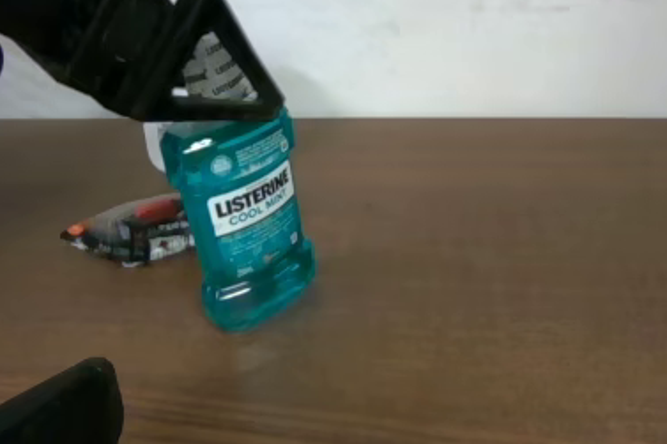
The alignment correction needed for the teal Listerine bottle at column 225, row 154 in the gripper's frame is 93 millimetres to the left and 46 millimetres down.
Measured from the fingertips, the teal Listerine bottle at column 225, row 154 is 241 millimetres away.
